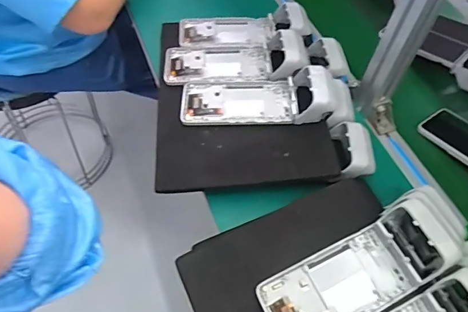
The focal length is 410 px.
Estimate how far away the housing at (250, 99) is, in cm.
62.1
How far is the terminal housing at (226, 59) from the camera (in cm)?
67.4
